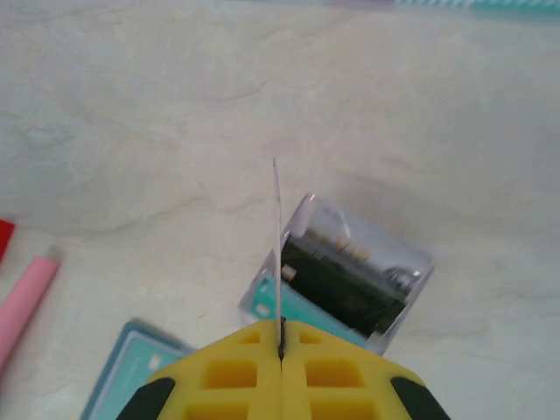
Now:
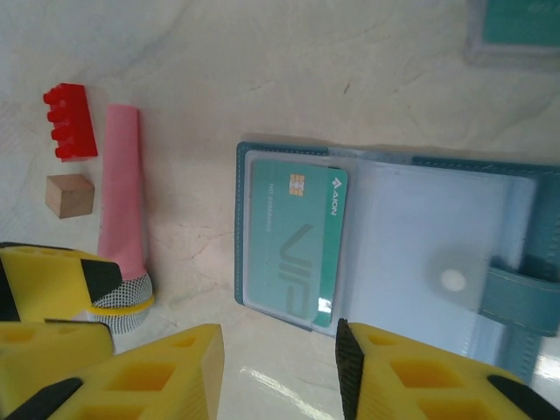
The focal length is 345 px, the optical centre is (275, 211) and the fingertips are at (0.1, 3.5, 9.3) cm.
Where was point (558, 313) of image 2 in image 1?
out of view
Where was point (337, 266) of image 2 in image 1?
out of view
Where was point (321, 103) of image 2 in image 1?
[185, 318]
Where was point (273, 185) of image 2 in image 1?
[139, 358]
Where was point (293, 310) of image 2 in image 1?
out of view
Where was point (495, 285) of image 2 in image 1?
out of view
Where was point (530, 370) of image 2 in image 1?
out of view
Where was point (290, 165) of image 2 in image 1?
[155, 349]
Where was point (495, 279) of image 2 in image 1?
out of view
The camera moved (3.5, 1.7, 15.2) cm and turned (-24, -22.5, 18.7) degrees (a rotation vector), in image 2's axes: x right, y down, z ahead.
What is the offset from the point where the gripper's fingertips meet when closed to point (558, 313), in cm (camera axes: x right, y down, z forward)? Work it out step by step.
Match in image 1: out of view, so can't triangulate
Estimated depth ≈ 12.3 cm
Right of the camera = (x - centre x) × depth / focal length = (558 - 275) × 12.3 / 345 = 10.1 cm
Down from the camera = (y - centre y) × depth / focal length = (313 - 211) × 12.3 / 345 = 3.6 cm
Offset = (right, down, depth) - fingertips = (10.1, 3.6, 12.3) - (0.1, 3.5, 9.3) = (10.0, 0.1, 3.0) cm
Between the fingers? no
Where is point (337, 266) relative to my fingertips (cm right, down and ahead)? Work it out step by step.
Match in image 1: out of view, so can't triangulate
Estimated depth ≈ 17.3 cm
Right of the camera = (x - centre x) × depth / focal length = (337 - 275) × 17.3 / 345 = 3.1 cm
Down from the camera = (y - centre y) × depth / focal length = (266 - 211) × 17.3 / 345 = 2.8 cm
Offset = (right, down, depth) - fingertips = (3.1, 2.8, 17.3) - (0.1, 3.5, 9.3) = (3.0, -0.7, 8.0) cm
Between the fingers? no
